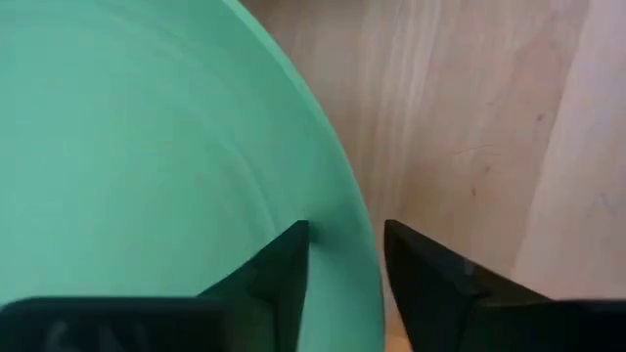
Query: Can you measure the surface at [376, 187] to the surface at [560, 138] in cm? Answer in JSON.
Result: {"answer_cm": 7}
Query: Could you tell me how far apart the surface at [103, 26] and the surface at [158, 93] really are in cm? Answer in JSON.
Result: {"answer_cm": 3}
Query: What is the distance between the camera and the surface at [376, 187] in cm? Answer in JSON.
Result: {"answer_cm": 12}
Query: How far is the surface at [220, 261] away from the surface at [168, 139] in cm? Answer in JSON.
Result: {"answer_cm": 5}
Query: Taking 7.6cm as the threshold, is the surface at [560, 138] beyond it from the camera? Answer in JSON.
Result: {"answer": true}
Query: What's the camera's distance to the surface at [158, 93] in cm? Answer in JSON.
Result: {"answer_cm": 12}
